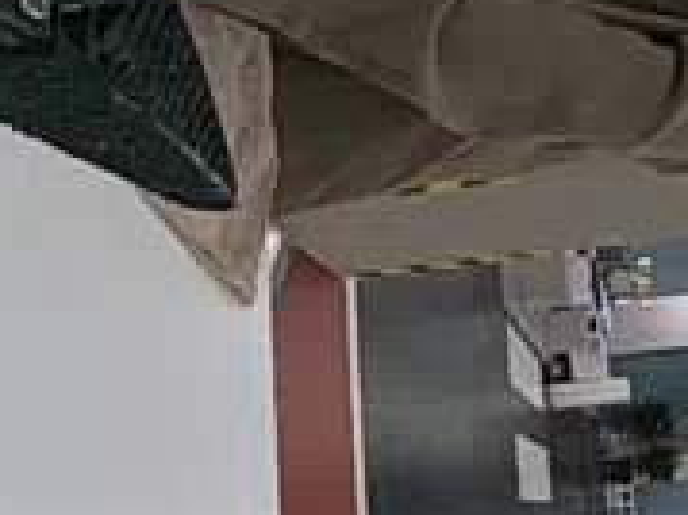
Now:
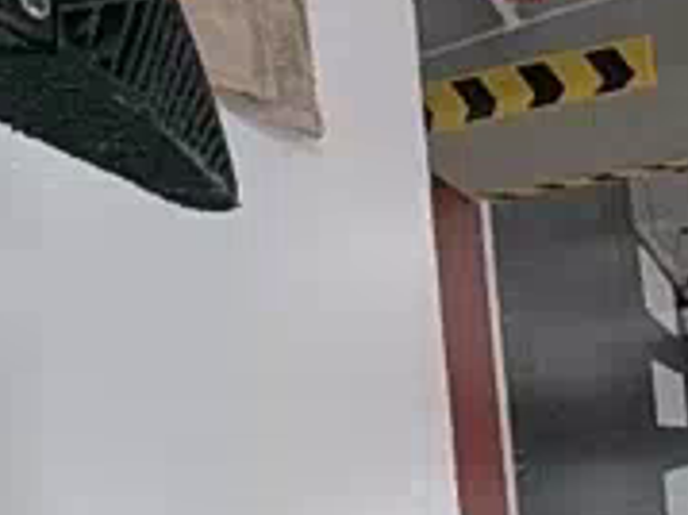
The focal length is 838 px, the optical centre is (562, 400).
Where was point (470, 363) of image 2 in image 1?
[329, 437]
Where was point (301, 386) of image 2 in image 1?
[132, 502]
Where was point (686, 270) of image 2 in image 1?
[553, 348]
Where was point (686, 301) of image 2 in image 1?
[552, 378]
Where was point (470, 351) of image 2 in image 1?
[329, 426]
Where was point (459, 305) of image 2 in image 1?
[319, 380]
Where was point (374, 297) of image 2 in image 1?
[210, 415]
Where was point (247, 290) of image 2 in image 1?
[85, 419]
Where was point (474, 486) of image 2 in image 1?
out of view
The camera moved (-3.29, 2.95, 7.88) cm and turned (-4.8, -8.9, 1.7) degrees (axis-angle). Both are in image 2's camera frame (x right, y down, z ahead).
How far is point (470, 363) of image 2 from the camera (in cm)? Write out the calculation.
Same point in image 1: (329, 437)
Lens distortion: small
Without the rotation = (329, 437) rotated by (4.8, 8.9, -1.7) degrees = (465, 371)
Disparity in y = 371 − 363 = 8 px, too small to triangulate
Estimated depth ≈ 295.3 cm
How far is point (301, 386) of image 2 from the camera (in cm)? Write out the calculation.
Same point in image 1: (132, 502)
Lens distortion: small
Without the rotation = (132, 502) rotated by (4.8, 8.9, -1.7) degrees = (290, 437)
Disparity in y = 437 − 386 = 51 px
Pixels from centre = 437 − 400 = 37 px
Depth = (focal length × move down − pixels from centre × move ahead) ÷ disparity = (838 × 2.95 − 37 × 7.88) ÷ 51 = (2472.1 − 291.56) ÷ 51 = 2180.54 ÷ 51 = 42.8 cm
